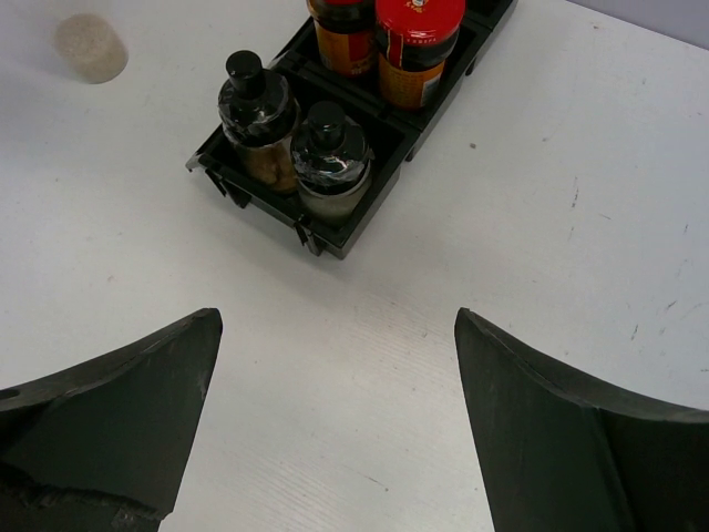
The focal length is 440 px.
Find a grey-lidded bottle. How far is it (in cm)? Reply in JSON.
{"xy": [330, 152], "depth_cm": 30.4}
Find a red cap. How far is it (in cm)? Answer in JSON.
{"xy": [424, 22], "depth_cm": 31.2}
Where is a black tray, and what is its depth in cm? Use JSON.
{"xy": [397, 132], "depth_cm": 35.9}
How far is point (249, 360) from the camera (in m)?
0.39
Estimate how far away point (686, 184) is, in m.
0.42
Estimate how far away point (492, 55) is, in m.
0.47
